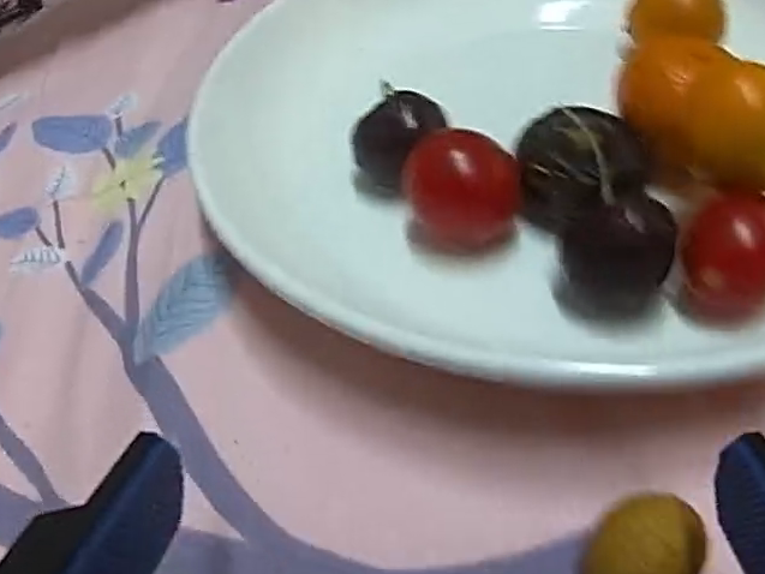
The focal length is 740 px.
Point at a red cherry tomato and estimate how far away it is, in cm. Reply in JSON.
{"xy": [734, 251], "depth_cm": 16.5}
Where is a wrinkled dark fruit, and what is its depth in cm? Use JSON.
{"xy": [579, 150], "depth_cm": 20.1}
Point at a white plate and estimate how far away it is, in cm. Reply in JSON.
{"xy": [300, 193], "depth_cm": 22.7}
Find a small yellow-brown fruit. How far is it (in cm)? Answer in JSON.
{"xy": [644, 554], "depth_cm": 12.7}
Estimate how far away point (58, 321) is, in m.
0.212
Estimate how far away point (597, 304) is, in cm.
18.8
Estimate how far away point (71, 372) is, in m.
0.197
